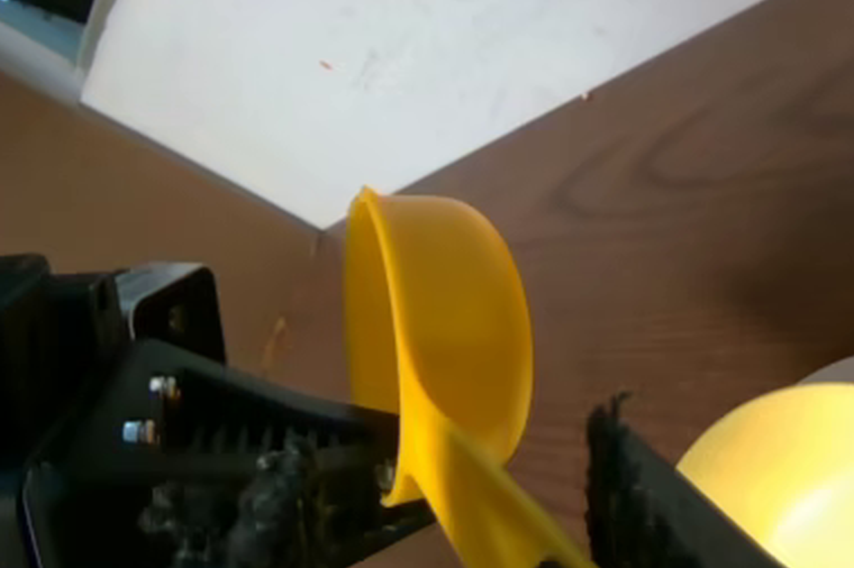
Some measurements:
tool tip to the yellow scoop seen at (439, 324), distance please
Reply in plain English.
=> Approximately 5.1 centimeters.
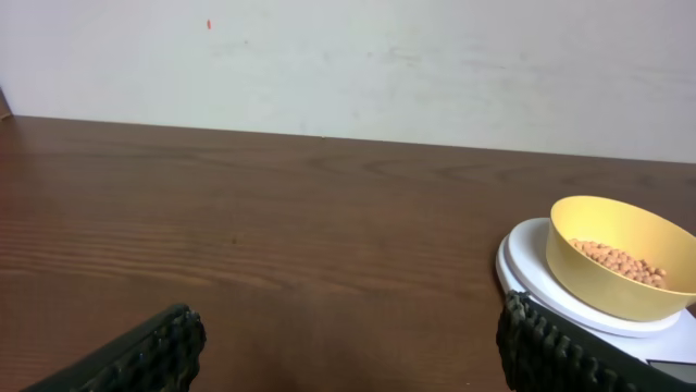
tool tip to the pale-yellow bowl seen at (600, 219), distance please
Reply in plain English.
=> Approximately 33.3 centimeters.
